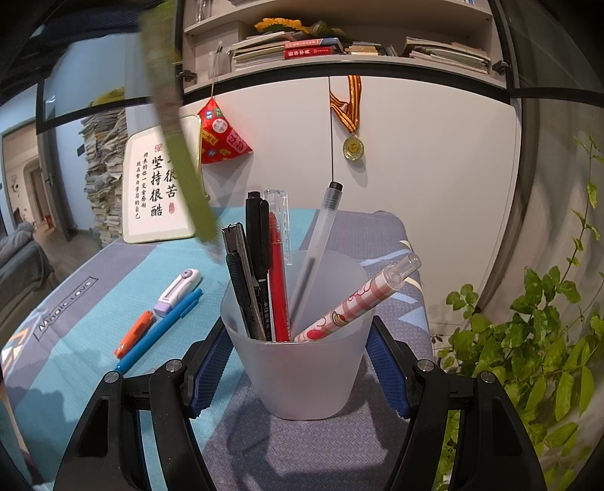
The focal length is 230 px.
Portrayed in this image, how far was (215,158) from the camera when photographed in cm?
58.9

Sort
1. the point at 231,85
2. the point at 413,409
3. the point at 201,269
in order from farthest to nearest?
the point at 231,85
the point at 201,269
the point at 413,409

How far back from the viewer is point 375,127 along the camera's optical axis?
19.19 inches

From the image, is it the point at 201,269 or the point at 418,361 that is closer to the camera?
the point at 418,361

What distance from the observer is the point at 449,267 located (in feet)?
1.975

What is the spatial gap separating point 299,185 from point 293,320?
54.8 centimetres

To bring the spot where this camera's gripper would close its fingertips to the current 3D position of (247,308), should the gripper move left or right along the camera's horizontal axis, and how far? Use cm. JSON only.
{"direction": "left", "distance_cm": 2.8}

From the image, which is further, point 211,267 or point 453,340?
point 453,340

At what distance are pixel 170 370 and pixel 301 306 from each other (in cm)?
8.5

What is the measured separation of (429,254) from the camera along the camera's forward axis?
0.606m

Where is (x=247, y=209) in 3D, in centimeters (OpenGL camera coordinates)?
(-2.8, 2.6, -12.0)

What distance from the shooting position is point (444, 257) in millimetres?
594

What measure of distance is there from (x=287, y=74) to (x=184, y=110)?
14.24 inches

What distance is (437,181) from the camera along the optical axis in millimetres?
500

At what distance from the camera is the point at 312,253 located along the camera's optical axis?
13.0cm

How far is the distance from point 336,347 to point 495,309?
2.795ft

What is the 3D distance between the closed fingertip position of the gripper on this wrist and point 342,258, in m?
0.044

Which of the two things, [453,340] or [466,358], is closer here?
[466,358]

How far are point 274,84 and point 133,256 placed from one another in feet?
1.758

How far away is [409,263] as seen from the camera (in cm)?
7.7

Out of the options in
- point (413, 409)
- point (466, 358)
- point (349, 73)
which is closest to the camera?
point (413, 409)

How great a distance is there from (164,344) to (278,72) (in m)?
0.675

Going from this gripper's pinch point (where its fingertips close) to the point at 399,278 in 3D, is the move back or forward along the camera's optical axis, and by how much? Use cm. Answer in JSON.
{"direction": "back", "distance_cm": 5.0}

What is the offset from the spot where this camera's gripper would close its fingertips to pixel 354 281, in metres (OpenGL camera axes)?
(0.030, 0.023, -0.002)

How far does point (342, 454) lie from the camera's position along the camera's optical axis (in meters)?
0.107

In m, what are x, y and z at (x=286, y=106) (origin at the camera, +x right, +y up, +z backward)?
(-0.035, 0.400, -0.520)

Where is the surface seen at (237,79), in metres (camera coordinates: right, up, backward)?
(-0.187, 0.536, -0.529)
